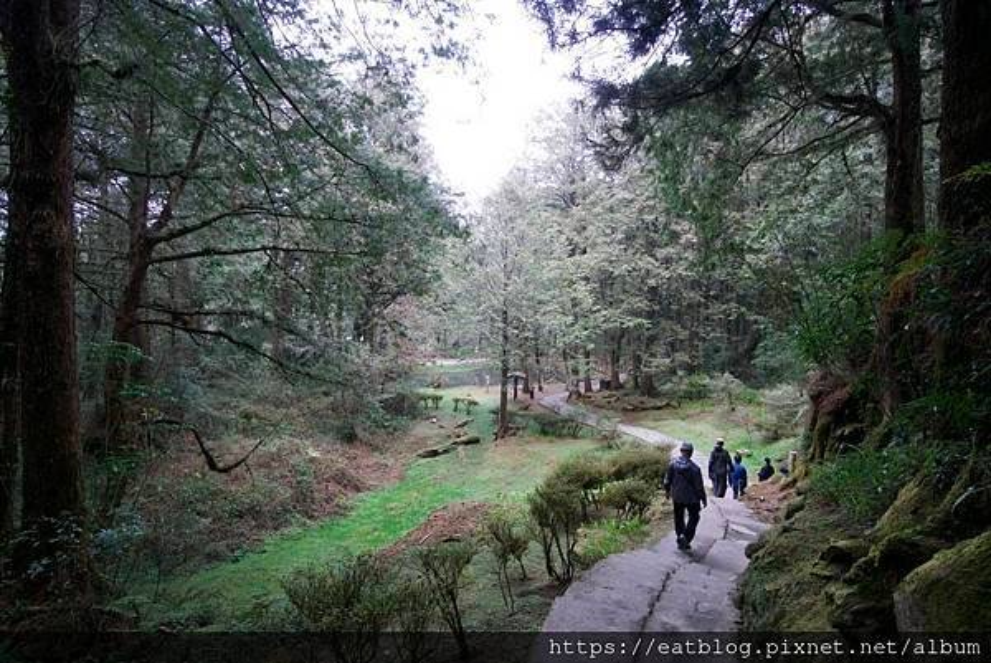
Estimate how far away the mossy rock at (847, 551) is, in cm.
311.7
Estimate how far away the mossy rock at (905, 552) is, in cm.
249.2
